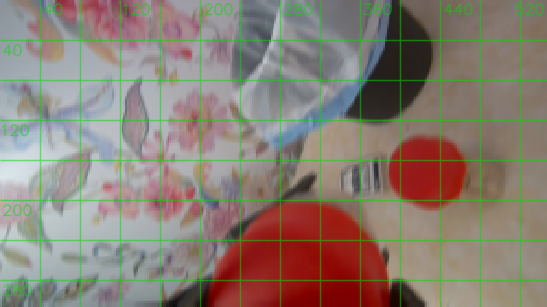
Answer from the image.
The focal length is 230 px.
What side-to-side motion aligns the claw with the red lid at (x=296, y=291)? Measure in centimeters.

My estimate is 0.2 centimeters to the left.

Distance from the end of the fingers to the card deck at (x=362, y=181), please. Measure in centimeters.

Roughly 38.0 centimeters.

